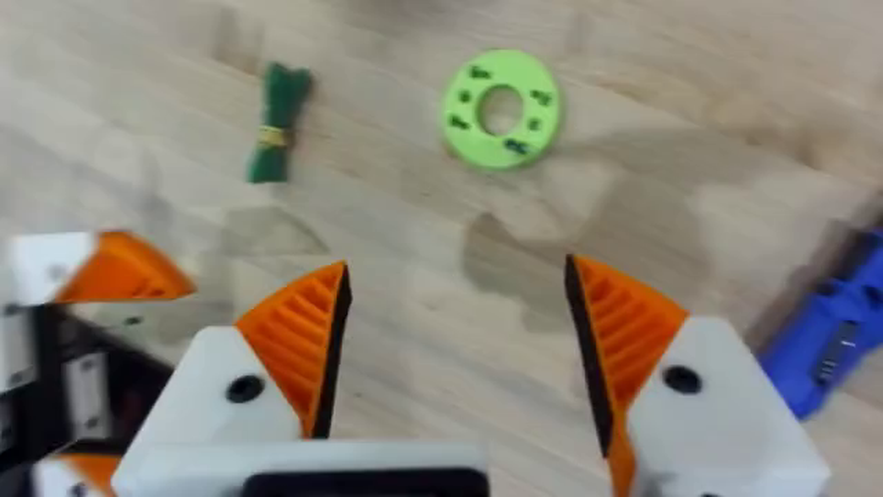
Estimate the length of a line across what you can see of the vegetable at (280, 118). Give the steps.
Physical size ~ 9.7 cm
Edges: (268, 183), (291, 68)
Apparent size = sqrt((291 - 268)**2 + (183 - 68)**2) = 117 px
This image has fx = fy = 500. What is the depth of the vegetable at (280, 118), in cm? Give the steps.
Distance = focal length * physical size / apparent size = 500 * 9.7 / 117 = 41.5 cm
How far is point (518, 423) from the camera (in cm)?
42.8
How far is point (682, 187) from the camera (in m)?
0.376
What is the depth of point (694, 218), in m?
0.377
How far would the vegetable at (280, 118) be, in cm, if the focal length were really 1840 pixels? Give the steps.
Distance = focal length * physical size / apparent size = 1840 * 9.7 / 117 = 152.5 cm
